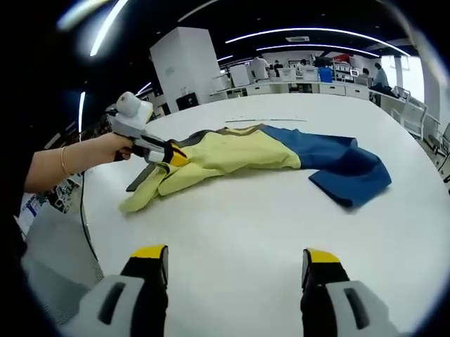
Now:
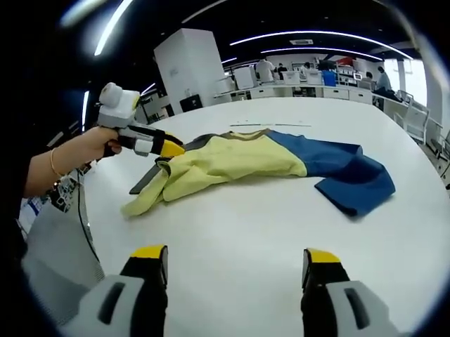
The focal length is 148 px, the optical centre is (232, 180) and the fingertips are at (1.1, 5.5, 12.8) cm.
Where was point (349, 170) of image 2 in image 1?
[343, 162]
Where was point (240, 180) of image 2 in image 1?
[234, 173]
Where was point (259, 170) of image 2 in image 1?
[252, 163]
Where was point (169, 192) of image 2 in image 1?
[164, 186]
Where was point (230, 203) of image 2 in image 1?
[225, 196]
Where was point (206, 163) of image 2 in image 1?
[201, 159]
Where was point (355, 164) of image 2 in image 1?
[350, 156]
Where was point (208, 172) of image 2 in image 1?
[203, 166]
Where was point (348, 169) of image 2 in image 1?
[343, 161]
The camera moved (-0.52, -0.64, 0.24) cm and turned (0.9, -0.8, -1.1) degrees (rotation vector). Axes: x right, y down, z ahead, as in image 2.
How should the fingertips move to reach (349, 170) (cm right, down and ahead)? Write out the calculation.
Match in image 1: (343, 162)
Lens distortion: too large to triangulate
Depth by eye ≈ 18.0 cm
Right of the camera ≈ 18.4 cm
Down from the camera ≈ -1.6 cm
From the fingertips = (right, down, depth) - fingertips = (18.4, -1.6, 18.0) - (1.1, 5.5, 12.8) = (17.3, -7.1, 5.2) cm
Between the fingers? no
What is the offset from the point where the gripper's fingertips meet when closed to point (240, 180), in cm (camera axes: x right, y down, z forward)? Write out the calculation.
Match in image 1: (234, 173)
Lens distortion: small
Corrected for the turn = (234, 173) rotated by (-0.9, 0.8, 1.1) degrees = (236, 175)
Shift in y = 175 - 180 = -5 px, too small to triangulate
Depth by eye ≈ 25.8 cm
Right of the camera = (x - centre x) · depth / focal length = (240 - 232) · 25.8 / 148 = 1.4 cm
Down from the camera = (y - centre y) · depth / focal length = (180 - 180) · 25.8 / 148 = 0.0 cm
From the fingertips = (right, down, depth) - fingertips = (1.4, 0.0, 25.8) - (1.1, 5.5, 12.8) = (0.3, -5.5, 13.0) cm
Between the fingers? no
